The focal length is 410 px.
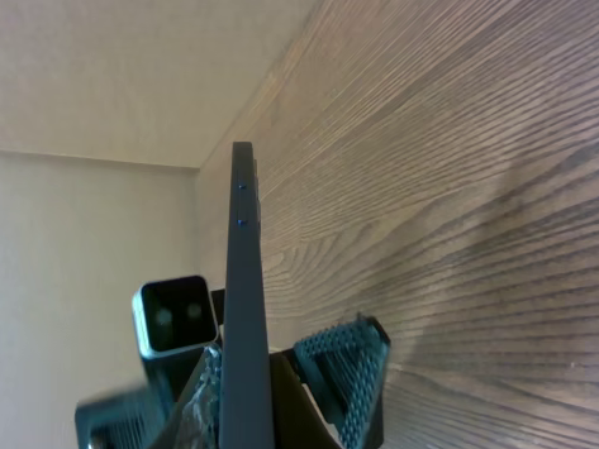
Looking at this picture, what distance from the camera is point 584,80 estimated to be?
220 millimetres

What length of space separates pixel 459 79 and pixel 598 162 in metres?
0.11

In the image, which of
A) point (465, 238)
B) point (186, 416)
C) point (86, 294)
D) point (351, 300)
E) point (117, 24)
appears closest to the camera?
point (186, 416)

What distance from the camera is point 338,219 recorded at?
0.42 m

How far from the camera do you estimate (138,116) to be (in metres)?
0.68

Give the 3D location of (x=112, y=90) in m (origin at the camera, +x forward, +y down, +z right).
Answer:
(0.590, -0.202, -0.282)

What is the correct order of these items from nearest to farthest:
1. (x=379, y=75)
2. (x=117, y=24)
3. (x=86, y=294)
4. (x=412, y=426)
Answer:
(x=412, y=426), (x=379, y=75), (x=117, y=24), (x=86, y=294)

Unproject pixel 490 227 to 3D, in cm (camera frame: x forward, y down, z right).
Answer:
(26.7, 0.2, 11.8)

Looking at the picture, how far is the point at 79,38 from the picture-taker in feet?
1.54

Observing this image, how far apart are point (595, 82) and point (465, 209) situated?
9.7cm

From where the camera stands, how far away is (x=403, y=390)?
1.108 ft

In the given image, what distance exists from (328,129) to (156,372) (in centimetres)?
30.3

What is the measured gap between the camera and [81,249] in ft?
2.83

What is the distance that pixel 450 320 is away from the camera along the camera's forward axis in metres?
0.30

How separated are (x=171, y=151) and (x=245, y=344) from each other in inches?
32.26

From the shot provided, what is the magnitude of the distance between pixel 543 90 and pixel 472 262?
0.11 m

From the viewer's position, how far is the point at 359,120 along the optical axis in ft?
1.28

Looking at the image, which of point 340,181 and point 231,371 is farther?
point 340,181

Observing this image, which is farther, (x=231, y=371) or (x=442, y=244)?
(x=442, y=244)

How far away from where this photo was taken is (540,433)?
0.24 metres

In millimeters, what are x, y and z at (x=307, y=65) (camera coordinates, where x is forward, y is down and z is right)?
(481, -186, 8)

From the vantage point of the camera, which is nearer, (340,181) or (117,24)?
(340,181)

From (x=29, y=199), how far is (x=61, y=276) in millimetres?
181
